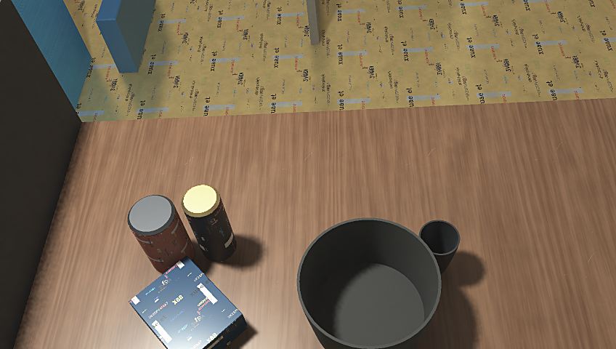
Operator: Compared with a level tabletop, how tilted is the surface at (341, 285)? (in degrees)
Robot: 0 deg
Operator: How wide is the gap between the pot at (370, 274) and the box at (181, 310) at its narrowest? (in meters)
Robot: 0.084 meters
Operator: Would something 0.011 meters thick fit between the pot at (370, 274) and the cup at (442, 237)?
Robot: No
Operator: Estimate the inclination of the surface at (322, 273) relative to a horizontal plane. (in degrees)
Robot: 83 deg
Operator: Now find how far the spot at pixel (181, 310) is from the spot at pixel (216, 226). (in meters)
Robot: 0.121 meters
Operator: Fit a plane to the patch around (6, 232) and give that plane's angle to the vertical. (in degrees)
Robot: 0 deg
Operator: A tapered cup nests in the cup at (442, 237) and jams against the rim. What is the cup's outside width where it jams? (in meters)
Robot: 0.050 meters
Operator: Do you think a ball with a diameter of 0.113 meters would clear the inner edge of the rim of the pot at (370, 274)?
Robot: Yes
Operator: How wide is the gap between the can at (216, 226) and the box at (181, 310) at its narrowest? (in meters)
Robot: 0.025 meters
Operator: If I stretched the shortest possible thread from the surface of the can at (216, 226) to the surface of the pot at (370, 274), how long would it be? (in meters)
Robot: 0.130 meters
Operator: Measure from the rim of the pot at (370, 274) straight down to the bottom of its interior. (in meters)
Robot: 0.102 meters
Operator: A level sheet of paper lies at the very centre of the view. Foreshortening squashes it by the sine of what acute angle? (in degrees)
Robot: 54 deg
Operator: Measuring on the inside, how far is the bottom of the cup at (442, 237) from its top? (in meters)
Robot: 0.075 meters
